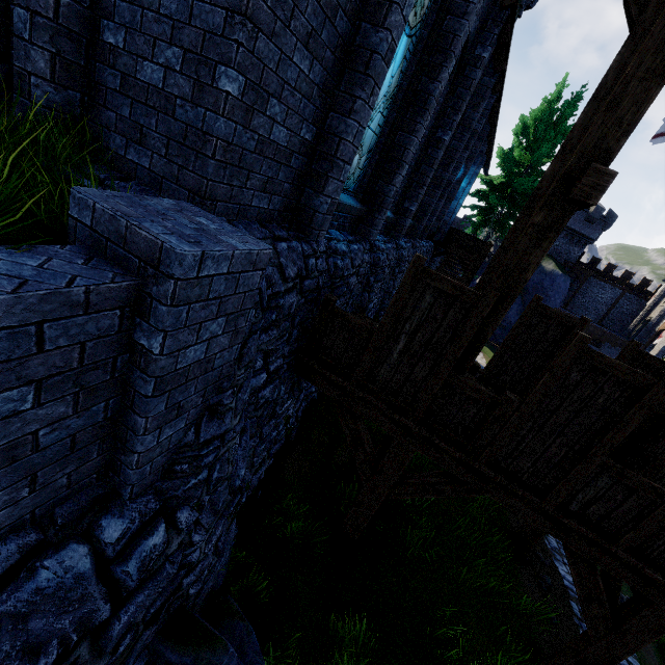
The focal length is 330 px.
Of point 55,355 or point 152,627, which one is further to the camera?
point 152,627

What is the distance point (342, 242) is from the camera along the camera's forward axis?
649 cm

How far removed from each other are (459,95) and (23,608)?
38.1ft

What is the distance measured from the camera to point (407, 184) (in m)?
9.29

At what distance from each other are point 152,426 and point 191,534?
1.64 meters

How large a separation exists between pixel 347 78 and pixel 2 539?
5.48 m

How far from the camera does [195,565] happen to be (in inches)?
145

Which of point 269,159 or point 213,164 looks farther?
point 269,159

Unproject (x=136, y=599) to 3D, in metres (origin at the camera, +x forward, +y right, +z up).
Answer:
(2.80, -1.65, -2.24)

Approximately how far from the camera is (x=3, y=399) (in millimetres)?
1710

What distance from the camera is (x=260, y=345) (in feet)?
13.7

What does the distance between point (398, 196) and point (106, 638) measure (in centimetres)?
985

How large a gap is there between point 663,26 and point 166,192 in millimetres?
5019

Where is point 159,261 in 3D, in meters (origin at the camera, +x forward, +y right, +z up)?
(1.98, -1.03, 0.42)

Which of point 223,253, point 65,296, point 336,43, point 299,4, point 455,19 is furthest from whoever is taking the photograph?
point 455,19

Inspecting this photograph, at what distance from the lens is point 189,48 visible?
2979mm

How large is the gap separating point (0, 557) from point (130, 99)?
13.1 ft

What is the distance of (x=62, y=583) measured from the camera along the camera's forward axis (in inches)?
89.1

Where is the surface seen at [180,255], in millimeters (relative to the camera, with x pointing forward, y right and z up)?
(1940, -888, 452)

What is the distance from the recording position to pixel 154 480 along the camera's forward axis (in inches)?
117

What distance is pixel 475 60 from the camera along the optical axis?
27.6 ft

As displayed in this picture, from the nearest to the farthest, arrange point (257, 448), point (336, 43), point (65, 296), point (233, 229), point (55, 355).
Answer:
point (65, 296) < point (55, 355) < point (233, 229) < point (336, 43) < point (257, 448)
